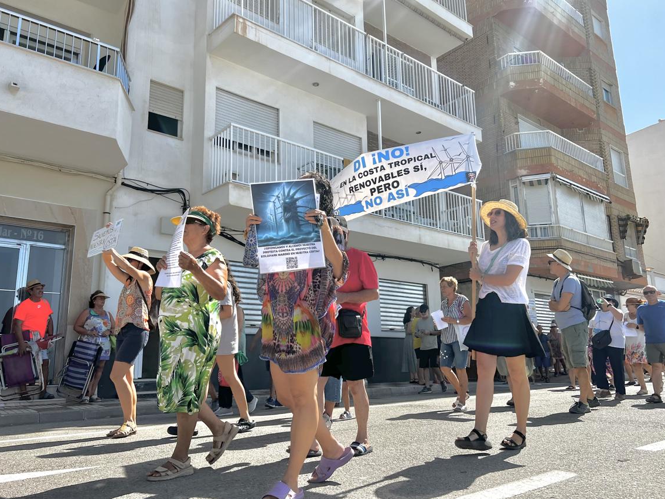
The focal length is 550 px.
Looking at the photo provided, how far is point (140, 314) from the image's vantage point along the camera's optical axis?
515 cm

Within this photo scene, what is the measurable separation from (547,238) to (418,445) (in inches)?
681

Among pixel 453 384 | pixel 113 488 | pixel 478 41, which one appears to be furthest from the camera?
pixel 478 41

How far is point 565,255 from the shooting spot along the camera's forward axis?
6.89 meters

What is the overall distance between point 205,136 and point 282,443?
8.27 metres

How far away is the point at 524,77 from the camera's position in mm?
20738

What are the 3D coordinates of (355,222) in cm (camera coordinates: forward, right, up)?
(1270, 53, 62)

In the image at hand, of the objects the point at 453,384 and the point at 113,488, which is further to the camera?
the point at 453,384

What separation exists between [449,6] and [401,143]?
5.12 meters

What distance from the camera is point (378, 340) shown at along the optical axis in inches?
568

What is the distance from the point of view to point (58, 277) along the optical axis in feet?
32.3

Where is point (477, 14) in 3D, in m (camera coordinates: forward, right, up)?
(22.26, 5.86, 9.52)

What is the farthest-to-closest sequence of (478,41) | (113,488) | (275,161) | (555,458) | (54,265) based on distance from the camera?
1. (478,41)
2. (275,161)
3. (54,265)
4. (555,458)
5. (113,488)

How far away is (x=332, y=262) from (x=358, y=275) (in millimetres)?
1186

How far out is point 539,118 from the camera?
76.4 ft

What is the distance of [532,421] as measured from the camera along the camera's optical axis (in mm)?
5690

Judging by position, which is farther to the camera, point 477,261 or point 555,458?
point 477,261

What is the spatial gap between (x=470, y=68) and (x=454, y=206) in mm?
8823

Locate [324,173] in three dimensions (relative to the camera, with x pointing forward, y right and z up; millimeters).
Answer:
(13163, -197, 1828)

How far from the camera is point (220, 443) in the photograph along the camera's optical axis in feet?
11.9

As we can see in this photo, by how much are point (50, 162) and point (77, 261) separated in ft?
6.02

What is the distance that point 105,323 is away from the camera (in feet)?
30.5
